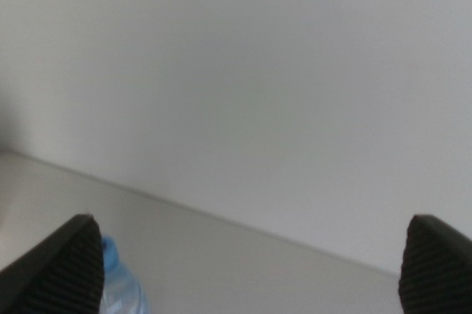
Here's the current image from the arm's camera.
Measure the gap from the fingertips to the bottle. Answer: Approximately 30.7 cm.
